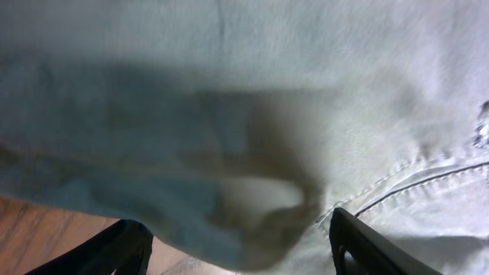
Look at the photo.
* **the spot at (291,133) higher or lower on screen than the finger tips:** higher
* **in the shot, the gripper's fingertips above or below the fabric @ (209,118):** below
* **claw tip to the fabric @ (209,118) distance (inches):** 1.8
